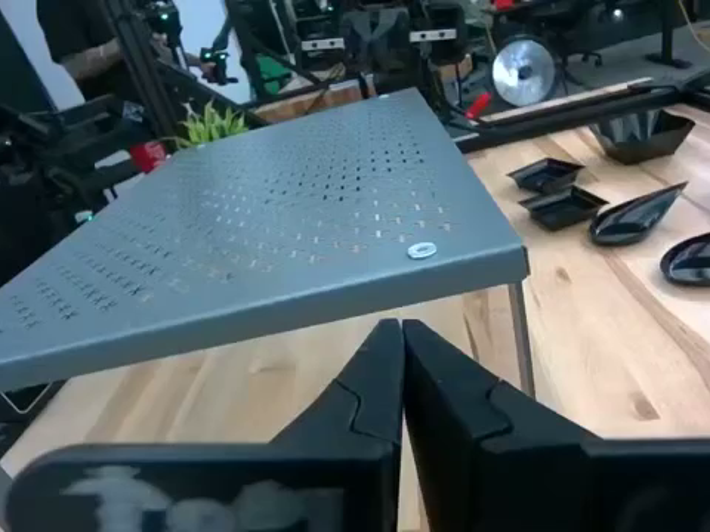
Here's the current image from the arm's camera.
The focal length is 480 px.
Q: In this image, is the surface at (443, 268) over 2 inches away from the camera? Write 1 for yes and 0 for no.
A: 1
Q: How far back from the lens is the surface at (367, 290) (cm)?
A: 14.4 centimetres.
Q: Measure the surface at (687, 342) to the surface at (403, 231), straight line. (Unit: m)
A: 0.226 metres.
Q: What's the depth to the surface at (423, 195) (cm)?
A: 18.8 centimetres.
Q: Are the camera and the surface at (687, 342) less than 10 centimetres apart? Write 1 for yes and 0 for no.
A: 0
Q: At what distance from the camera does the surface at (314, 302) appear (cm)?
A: 14.6 centimetres.
